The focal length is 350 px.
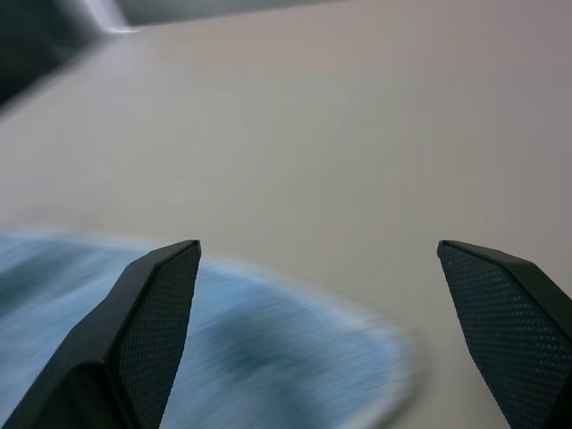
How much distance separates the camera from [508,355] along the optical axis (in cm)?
7.4

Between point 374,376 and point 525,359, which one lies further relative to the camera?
point 374,376

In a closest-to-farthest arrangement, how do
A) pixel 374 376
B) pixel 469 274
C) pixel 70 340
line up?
pixel 70 340, pixel 469 274, pixel 374 376

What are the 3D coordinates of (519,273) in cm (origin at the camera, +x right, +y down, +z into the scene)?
(4.8, 1.2, 7.1)

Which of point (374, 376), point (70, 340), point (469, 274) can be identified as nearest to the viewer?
point (70, 340)

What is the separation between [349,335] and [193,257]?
7.1cm

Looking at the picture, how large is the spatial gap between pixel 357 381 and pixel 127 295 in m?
0.090

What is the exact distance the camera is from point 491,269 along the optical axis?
77 mm

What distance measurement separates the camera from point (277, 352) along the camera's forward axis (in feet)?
0.438

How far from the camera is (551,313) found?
63mm

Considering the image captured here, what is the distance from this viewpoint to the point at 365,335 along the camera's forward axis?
0.133m

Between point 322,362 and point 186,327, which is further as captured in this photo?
point 322,362

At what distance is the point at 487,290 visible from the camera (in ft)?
0.262

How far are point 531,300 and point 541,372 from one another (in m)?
0.013

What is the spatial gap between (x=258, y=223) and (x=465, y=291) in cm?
12.9

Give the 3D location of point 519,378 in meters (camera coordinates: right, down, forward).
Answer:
(0.047, 0.032, 0.070)

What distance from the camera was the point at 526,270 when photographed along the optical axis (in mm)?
72

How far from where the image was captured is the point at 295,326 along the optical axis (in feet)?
0.461

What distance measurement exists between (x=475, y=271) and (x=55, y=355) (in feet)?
0.288

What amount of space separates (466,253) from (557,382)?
33 millimetres

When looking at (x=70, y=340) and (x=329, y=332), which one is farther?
(x=329, y=332)

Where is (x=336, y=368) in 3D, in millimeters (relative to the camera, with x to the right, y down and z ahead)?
(20, 55, 127)

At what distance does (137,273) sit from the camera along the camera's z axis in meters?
0.073
